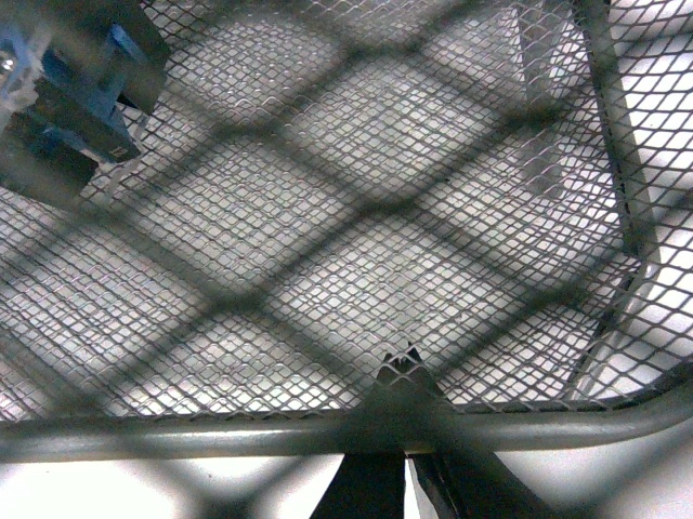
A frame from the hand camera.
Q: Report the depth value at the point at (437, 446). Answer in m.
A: 0.070 m
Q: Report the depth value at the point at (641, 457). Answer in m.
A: 0.157 m
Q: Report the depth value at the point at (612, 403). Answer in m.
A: 0.081 m
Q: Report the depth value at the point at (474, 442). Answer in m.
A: 0.070 m
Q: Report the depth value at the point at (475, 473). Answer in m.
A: 0.064 m
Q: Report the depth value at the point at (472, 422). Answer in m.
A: 0.076 m
